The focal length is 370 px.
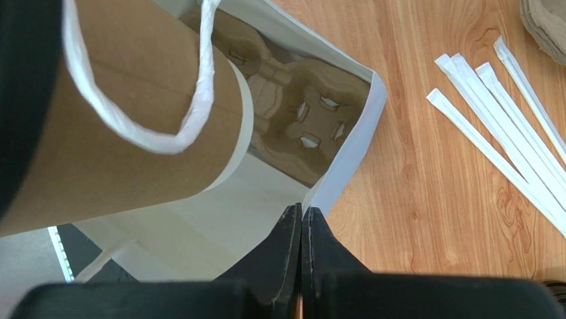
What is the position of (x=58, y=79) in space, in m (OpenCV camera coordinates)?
(-0.039, -0.014, 0.068)

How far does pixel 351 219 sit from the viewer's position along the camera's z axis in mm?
421

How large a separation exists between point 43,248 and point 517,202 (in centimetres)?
56.0

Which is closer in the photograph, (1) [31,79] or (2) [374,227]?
(1) [31,79]

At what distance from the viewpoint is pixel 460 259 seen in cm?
41.4

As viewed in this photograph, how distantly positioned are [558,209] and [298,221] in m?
0.40

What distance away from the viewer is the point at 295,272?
0.09 metres

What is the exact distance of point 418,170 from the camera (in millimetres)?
404

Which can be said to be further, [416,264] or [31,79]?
[416,264]

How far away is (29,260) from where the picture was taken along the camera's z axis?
470 millimetres

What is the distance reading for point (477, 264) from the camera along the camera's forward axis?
41.2 centimetres

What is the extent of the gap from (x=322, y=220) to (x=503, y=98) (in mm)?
346

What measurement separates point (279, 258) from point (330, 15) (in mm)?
351

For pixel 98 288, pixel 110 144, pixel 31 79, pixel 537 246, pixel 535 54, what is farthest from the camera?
pixel 537 246

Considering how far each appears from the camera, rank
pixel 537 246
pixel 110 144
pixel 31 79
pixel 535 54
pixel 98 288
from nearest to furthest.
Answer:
pixel 98 288
pixel 31 79
pixel 110 144
pixel 535 54
pixel 537 246

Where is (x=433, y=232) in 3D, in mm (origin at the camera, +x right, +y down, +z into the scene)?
(172, 83, 413)

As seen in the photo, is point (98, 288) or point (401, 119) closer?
point (98, 288)

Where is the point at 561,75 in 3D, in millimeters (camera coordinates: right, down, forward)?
(290, -88, 373)

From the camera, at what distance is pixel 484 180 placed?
15.66 inches

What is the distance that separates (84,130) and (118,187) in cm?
2.5

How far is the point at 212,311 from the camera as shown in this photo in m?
0.03

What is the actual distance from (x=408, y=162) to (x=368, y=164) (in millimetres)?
44

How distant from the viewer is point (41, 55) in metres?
0.06
